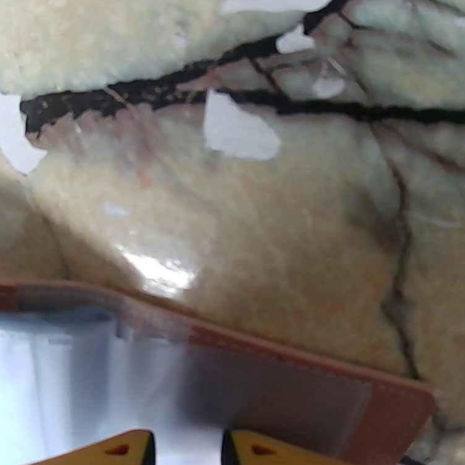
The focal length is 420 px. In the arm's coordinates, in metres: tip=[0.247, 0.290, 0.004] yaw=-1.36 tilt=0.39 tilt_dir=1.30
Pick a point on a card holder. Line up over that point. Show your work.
Card holder: at (331, 376)
Where the gripper would land: (203, 413)
Offset right in the picture ~ 0.027 m
Offset up in the picture ~ 0.017 m
Picture right, in the arm's axes = (cos(yaw), sin(yaw)) = (cos(-1.36), sin(-1.36)) = (0.209, -0.978)
Picture up, in the arm's axes = (-sin(yaw), cos(yaw)) = (0.978, 0.209)
Move = offset right * picture right + offset up * picture up = 0.027 * (0.209, -0.978) + 0.017 * (0.978, 0.209) = (0.022, -0.023) m
New position = tip + move = (0.247, 0.290) + (0.022, -0.023) = (0.269, 0.267) m
Distance to move = sqrt(0.022**2 + (-0.023)**2) = 0.032 m
Lined up to begin with (within 0.02 m)? 0.032 >= 0.02, so no
